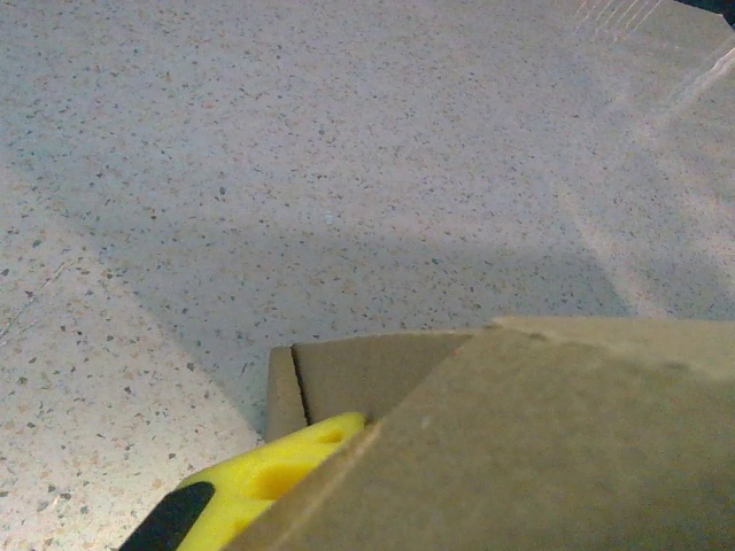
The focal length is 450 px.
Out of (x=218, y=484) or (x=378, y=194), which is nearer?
(x=218, y=484)

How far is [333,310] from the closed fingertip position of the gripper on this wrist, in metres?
0.157

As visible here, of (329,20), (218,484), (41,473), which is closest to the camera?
(218,484)

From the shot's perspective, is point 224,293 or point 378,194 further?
point 378,194

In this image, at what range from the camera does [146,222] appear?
238 mm

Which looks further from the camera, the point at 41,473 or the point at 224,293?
the point at 224,293

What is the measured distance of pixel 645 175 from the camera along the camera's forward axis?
1.339 ft

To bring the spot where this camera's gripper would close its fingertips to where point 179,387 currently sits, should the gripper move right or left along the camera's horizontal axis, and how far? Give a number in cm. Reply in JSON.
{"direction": "left", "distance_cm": 8.8}

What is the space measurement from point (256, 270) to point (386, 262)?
78 mm

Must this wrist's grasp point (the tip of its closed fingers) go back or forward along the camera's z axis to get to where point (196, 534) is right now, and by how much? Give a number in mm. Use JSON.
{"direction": "back", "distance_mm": 40}

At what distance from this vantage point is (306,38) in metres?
0.346

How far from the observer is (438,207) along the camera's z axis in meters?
0.308

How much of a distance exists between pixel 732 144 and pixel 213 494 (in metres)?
0.626

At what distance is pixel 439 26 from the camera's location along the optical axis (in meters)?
0.412

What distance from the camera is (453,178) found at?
326 millimetres

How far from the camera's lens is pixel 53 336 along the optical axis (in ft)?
0.655

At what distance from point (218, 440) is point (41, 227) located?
0.451ft

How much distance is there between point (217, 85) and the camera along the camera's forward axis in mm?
297

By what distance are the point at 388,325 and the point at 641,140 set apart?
350mm

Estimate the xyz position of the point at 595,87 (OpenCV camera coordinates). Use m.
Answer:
(0.232, -0.190, 0.451)

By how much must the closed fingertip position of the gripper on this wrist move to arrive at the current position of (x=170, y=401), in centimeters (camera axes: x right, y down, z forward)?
(-9.1, 2.3, 11.0)

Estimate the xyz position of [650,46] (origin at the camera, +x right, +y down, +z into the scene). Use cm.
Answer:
(34.4, -27.8, 53.7)

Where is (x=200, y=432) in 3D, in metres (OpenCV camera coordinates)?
(-0.075, 0.071, 0.201)

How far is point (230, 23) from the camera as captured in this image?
1.076 ft

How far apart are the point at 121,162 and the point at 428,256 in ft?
0.619

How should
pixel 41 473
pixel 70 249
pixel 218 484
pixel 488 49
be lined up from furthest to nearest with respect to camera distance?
1. pixel 488 49
2. pixel 70 249
3. pixel 41 473
4. pixel 218 484

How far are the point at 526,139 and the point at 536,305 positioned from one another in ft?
0.518
